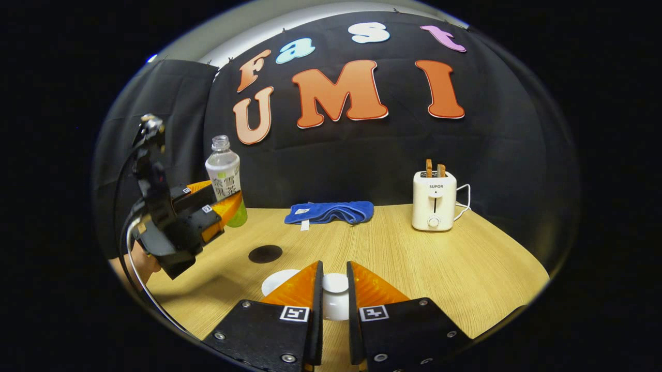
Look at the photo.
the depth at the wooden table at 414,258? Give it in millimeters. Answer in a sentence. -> The distance from the camera to the wooden table at 414,258 is 306 millimeters.
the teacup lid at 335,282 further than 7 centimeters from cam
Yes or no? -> yes
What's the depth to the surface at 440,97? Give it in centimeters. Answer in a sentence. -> From the lens, the surface at 440,97 is about 42.4 centimeters away.
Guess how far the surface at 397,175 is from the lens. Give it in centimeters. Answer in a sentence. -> In camera coordinates, the surface at 397,175 has a depth of 61.8 centimeters.
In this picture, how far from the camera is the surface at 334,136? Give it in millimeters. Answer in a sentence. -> The camera is separated from the surface at 334,136 by 644 millimeters.
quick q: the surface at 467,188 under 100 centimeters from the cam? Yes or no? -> yes
